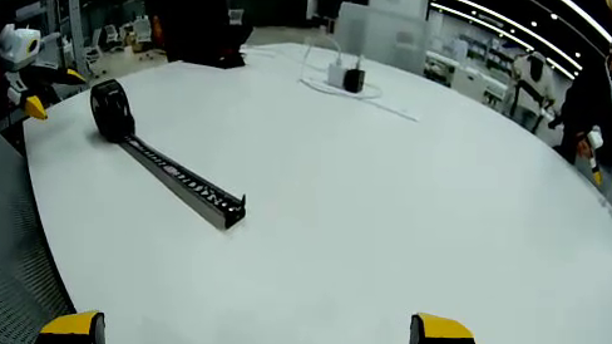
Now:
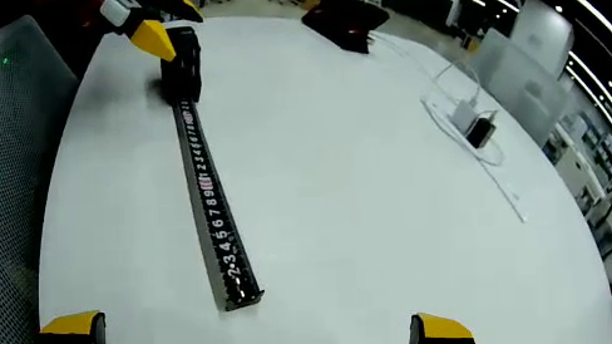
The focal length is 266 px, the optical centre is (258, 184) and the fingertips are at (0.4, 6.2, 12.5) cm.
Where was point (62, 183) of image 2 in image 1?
[49, 220]
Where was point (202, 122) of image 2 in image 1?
[149, 145]
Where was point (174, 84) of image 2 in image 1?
[114, 125]
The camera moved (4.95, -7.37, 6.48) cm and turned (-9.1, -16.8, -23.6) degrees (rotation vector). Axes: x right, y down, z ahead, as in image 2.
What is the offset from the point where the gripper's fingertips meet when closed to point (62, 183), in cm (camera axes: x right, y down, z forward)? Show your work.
In image 1: (49, 220)
Lens distortion: significant, but it mostly cancels in the depth
With the camera's turn undone = (49, 220) rotated by (9.1, 16.8, 23.6) degrees = (161, 116)
Parallax in x = 161 − 62 = 99 px
Pixels from centre = 161 − 258 = -97 px
Depth = (focal length × move right − pixels from centre × move ahead) / parallax = (266 × 4.95 − (-97) × 6.48) / 99 = (1316.7 − (-628.56)) / 99 = 1945.26 / 99 = 19.6 cm
Right of the camera ≈ -18.0 cm
Down from the camera ≈ 0.0 cm
From the fingertips = (right, down, depth) − fingertips = (-18.0, 0.0, 19.6) − (0.4, 6.2, 12.5) = (-18.4, -6.2, 7.1) cm
Between the fingers? no
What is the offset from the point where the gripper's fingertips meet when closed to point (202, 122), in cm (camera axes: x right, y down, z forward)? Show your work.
In image 1: (149, 145)
Lens distortion: too large to triangulate
Depth by eye ≈ 26.9 cm
Right of the camera ≈ -5.8 cm
Down from the camera ≈ -6.4 cm
From the fingertips = (right, down, depth) − fingertips = (-5.8, -6.4, 26.9) − (0.4, 6.2, 12.5) = (-6.2, -12.6, 14.4) cm
Between the fingers? no
